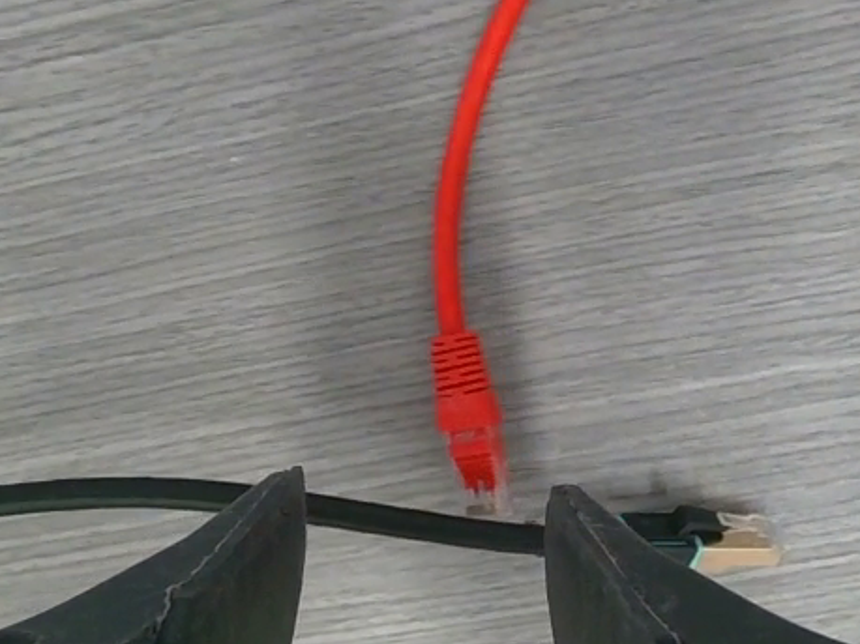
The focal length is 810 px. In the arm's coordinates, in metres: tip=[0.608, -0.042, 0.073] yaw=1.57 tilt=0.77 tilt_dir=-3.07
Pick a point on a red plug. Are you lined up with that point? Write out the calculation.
Red plug: at (469, 405)
Spot straight below the gripper: (433, 448)
Error right in the picture ≈ 0.009 m
Error up in the picture ≈ 0.012 m
Picture right, in the arm's axes = (cos(yaw), sin(yaw)) = (cos(1.57), sin(1.57)) = (0.001, 1.000)
Picture up, in the arm's axes = (-sin(yaw), cos(yaw)) = (-1.000, 0.001)
Move = error right * picture right + error up * picture up = 0.009 * (0.001, 1.000) + 0.012 * (-1.000, 0.001) = (-0.012, 0.009) m
Goal = tip + move = (0.608, -0.042) + (-0.012, 0.009) = (0.596, -0.033) m
Distance to move = sqrt((-0.012)^2 + 0.009^2) = 0.015 m
Lined up (within 0.02 m)? 0.015 < 0.02, so yes
